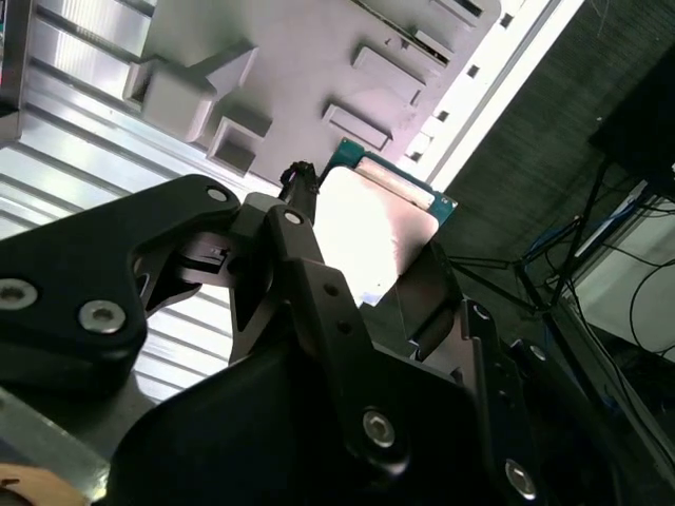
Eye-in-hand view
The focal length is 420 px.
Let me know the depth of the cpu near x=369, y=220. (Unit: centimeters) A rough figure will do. 14 cm
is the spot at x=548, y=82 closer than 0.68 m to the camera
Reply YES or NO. NO
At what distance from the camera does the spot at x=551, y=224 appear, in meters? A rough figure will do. 1.31 m
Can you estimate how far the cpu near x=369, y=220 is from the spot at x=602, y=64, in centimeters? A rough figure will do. 123 cm
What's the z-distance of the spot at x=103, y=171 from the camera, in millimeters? 376 mm
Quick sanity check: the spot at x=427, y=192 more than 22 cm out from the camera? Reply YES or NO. NO
